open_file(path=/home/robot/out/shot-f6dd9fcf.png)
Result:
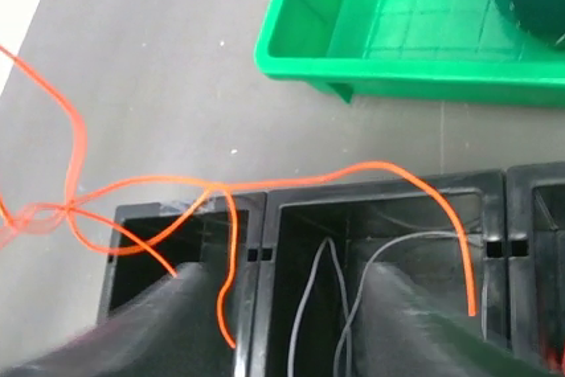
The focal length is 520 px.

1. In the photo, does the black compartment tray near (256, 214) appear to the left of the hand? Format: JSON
{"estimate": true}
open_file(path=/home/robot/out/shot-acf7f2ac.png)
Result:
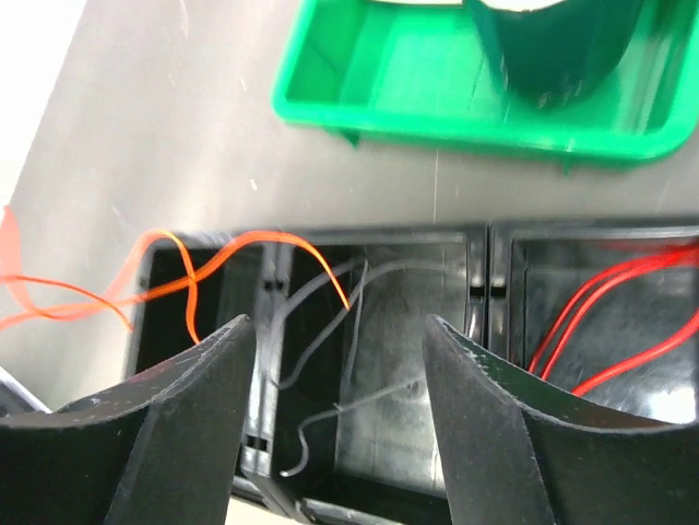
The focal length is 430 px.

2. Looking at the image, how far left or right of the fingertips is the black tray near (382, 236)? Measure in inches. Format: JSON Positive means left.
{"left_in": -0.9}
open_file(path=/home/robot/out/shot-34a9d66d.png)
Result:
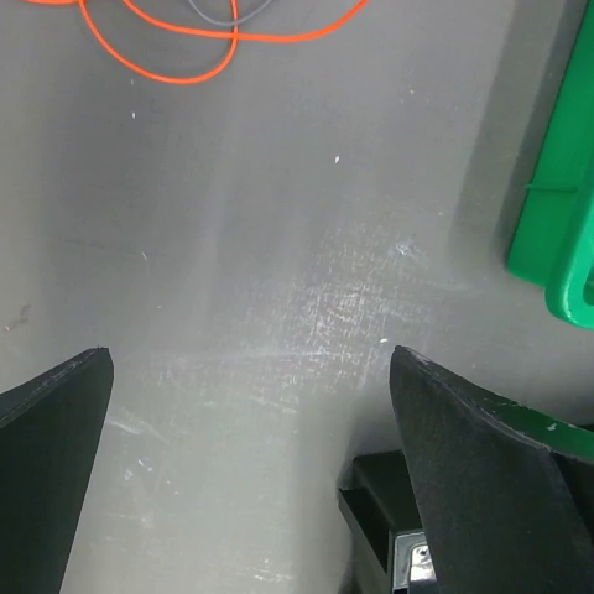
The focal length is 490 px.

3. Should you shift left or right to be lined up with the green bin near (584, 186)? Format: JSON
{"estimate": "right"}
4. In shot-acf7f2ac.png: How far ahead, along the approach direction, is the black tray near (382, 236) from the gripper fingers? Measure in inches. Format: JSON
{"estimate_in": 3.2}
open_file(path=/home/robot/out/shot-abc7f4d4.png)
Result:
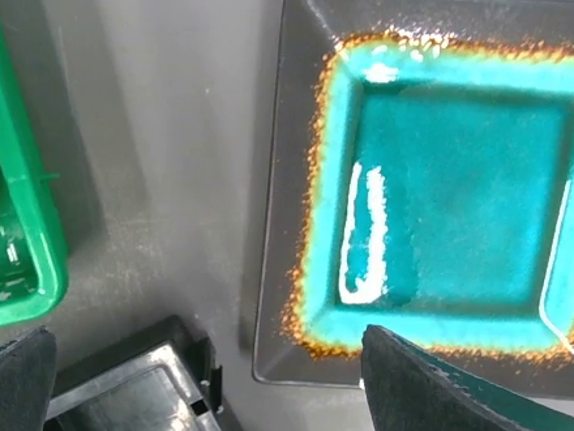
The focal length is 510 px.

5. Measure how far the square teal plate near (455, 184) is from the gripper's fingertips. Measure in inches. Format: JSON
{"estimate_in": 7.7}
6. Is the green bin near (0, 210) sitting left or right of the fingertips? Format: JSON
{"estimate": "left"}
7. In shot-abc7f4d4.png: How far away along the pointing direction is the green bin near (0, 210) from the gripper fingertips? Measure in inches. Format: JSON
{"estimate_in": 5.2}
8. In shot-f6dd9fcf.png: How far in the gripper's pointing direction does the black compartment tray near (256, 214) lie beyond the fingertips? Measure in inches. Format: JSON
{"estimate_in": 3.7}
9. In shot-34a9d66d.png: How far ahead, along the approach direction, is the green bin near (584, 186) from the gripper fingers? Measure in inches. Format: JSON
{"estimate_in": 3.9}
